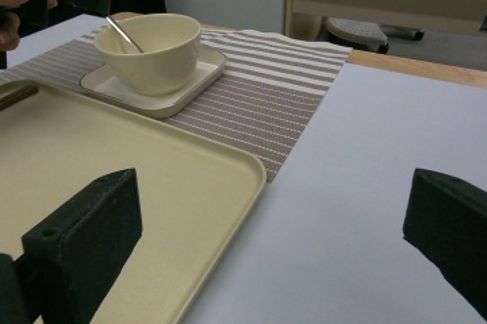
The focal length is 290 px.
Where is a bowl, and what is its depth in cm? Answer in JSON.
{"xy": [156, 70], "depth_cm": 31.3}
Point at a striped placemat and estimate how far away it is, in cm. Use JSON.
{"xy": [250, 112], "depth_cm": 33.2}
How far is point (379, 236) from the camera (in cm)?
21.5
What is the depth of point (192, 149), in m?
0.287
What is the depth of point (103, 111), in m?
0.333
